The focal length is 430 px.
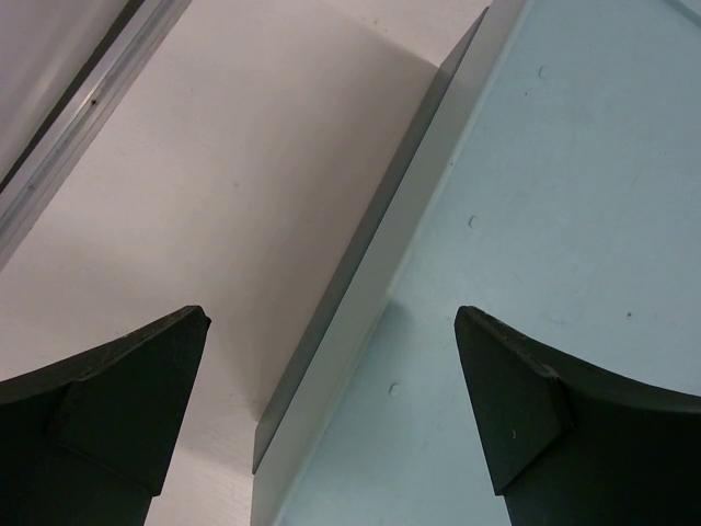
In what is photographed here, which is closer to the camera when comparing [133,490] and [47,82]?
[133,490]

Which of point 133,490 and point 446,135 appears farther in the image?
point 446,135

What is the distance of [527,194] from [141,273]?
26.5 centimetres

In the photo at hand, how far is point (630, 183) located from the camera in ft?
0.671

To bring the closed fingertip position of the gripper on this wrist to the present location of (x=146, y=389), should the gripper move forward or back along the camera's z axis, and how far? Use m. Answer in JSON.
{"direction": "back", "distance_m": 0.046}

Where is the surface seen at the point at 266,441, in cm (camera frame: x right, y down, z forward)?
(-5.3, 10.5, 26.0)

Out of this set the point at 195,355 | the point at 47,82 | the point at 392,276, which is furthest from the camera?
the point at 47,82

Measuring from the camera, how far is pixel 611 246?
0.661 feet

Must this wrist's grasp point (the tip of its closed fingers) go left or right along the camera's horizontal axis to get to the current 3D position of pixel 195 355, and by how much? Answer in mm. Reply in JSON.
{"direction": "left", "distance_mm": 44}

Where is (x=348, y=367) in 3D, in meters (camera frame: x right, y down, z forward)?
(-0.002, 0.040, 0.173)

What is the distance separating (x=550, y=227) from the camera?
7.68 inches

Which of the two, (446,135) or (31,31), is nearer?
(446,135)

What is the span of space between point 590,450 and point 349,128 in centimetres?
31.4

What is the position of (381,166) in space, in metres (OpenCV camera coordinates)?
(0.023, -0.084, 0.349)

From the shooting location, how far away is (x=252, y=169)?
330 millimetres

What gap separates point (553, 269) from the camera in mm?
195

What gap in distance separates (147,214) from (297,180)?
114 millimetres

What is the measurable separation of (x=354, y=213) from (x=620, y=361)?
20.9 centimetres

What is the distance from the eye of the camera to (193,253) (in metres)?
0.320

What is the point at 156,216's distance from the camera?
316 millimetres

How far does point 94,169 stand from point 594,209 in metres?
0.324

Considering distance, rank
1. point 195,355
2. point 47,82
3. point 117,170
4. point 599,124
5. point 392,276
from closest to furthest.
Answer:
1. point 195,355
2. point 392,276
3. point 599,124
4. point 117,170
5. point 47,82

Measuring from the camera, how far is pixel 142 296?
31.2 cm

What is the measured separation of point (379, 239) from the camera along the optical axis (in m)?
0.240

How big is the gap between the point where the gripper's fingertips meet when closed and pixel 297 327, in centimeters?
18.8

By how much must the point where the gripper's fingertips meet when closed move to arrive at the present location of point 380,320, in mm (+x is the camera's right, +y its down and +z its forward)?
(17, 5, 27)

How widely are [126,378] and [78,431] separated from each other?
0.70 inches
